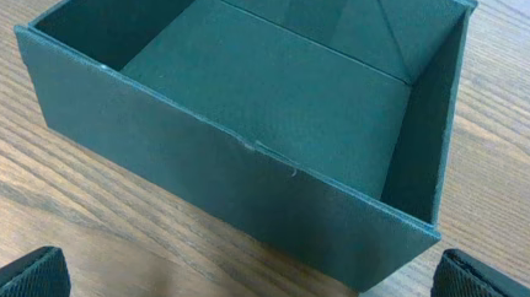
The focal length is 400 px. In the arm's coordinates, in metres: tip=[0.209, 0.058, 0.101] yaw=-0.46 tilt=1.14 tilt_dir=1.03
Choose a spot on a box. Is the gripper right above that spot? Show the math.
Box: at (246, 65)
Where the gripper would land: below the image
Gap right in the image: about 0.019 m
Gap up in the image: about 0.194 m
Image right, in the arm's axes = (cos(yaw), sin(yaw)) = (cos(-0.46), sin(-0.46)) = (0.896, -0.444)
Image up, in the arm's axes = (-sin(yaw), cos(yaw)) = (0.444, 0.896)
Move = gap right * image right + gap up * image up = 0.019 * (0.896, -0.444) + 0.194 * (0.444, 0.896) = (0.103, 0.165) m
Target = tip + move = (0.209, 0.058) + (0.103, 0.165) = (0.312, 0.223) m
Length of the move = sqrt(0.103^2 + 0.165^2) = 0.195 m
Lined up (within 0.02 m)? 0.195 >= 0.02, so no
